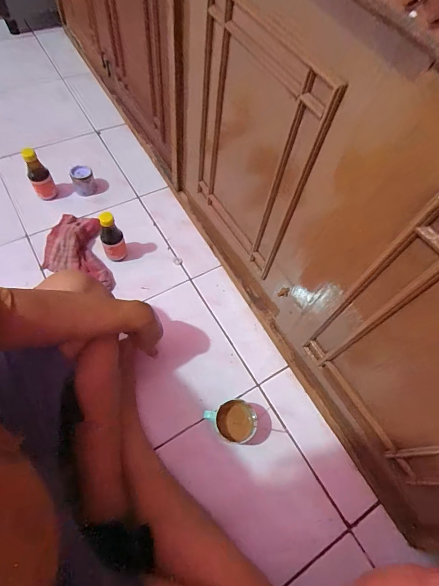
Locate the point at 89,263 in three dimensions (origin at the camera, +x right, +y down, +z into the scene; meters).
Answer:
(-0.324, -0.074, 0.840)

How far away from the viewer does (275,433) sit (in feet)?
2.26

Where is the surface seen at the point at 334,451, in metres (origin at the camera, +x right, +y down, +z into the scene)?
(0.238, 0.328, 0.697)

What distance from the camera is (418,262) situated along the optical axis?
1.197 feet

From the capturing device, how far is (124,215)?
96.8 cm

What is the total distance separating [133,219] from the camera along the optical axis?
0.96 m

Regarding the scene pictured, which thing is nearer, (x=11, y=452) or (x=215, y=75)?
(x=11, y=452)

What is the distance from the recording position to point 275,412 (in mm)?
710

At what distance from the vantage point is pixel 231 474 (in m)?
0.65

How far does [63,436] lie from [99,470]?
76mm

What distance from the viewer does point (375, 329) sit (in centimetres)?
49.3

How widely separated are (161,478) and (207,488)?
13.6 cm

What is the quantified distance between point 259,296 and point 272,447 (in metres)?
0.31

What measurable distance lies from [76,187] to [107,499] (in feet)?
2.75

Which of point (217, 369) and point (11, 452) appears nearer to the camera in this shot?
point (11, 452)

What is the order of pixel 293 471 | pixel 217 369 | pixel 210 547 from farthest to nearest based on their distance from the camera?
pixel 217 369, pixel 293 471, pixel 210 547

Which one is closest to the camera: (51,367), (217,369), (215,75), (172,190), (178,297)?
(51,367)

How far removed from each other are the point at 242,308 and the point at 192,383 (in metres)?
0.22

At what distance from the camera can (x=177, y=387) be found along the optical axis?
2.369 ft

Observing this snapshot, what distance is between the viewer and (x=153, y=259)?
0.89 m

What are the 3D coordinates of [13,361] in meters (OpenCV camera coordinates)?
(-0.306, 0.101, 0.500)

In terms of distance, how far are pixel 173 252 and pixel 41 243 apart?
35.3 cm

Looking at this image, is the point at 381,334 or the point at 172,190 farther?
the point at 172,190
